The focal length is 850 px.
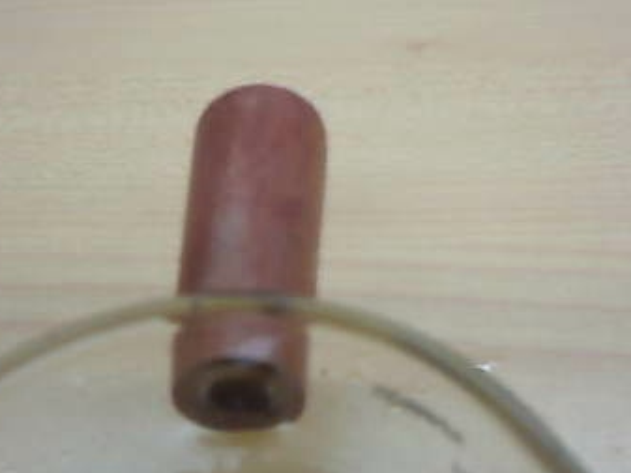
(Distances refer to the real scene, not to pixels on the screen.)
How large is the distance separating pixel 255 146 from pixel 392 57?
0.351ft

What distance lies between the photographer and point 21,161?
7.07 inches

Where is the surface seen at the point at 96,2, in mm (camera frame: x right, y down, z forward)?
(-58, -62, 227)

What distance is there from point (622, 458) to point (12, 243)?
0.113m

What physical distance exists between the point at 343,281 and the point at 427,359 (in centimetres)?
2.4

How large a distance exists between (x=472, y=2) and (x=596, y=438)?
12.6 centimetres

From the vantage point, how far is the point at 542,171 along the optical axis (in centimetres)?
16.7

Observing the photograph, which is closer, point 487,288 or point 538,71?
point 487,288

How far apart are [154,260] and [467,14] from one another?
0.105 meters

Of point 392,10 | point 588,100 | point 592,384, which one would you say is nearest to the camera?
point 592,384

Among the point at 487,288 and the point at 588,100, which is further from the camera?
the point at 588,100

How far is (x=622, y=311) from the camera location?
0.140m

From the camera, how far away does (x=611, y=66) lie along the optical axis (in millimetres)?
191

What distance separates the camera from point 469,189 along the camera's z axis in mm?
164

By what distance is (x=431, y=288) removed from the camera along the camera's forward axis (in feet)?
0.480

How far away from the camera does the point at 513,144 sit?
173mm

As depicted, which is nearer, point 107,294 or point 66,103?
point 107,294

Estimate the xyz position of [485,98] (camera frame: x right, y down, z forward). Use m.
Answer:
(0.037, -0.030, 0.186)

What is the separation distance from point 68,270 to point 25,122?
5.1 cm

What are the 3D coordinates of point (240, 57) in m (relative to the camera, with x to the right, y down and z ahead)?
(-0.018, -0.043, 0.204)

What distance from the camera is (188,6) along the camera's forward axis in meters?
0.223

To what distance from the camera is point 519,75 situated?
0.191m

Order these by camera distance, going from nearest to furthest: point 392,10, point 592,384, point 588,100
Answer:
point 592,384, point 588,100, point 392,10
